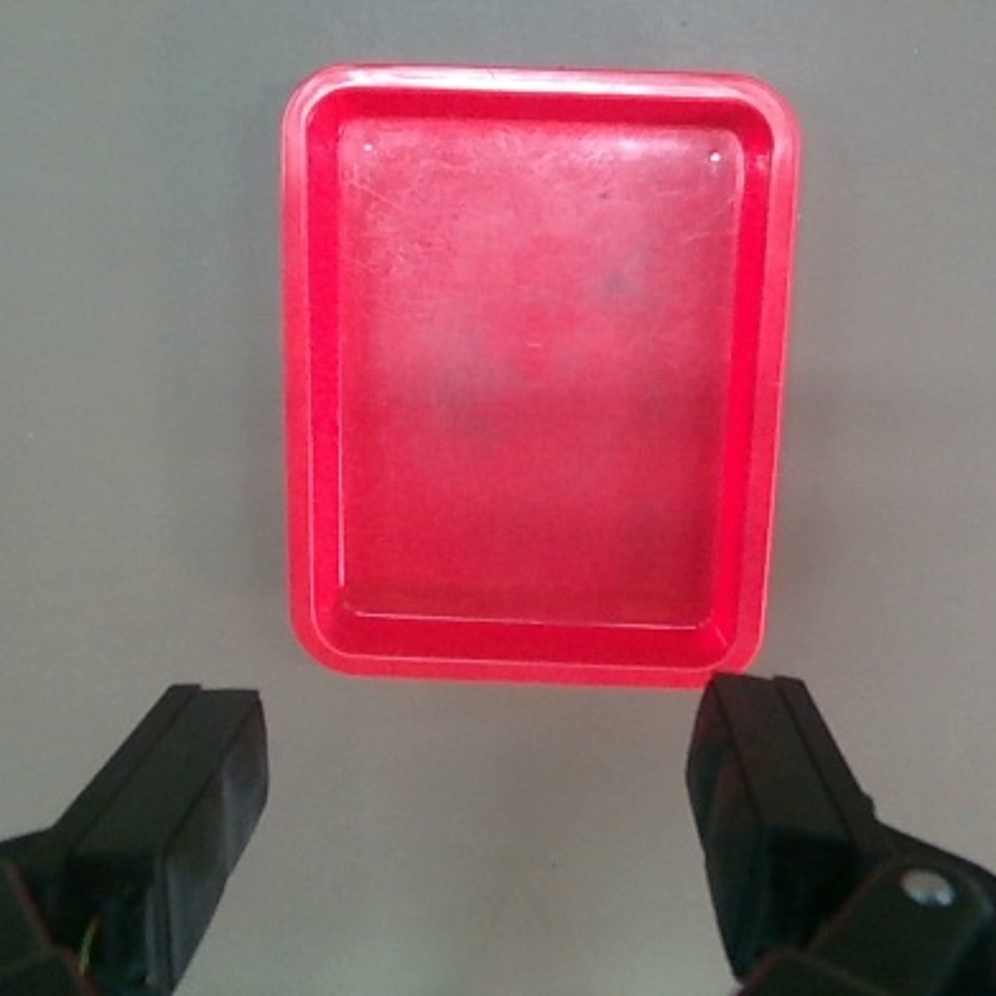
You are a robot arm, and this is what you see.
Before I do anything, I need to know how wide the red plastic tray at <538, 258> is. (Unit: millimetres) 263 millimetres
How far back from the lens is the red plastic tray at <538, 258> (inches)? 21.3 inches
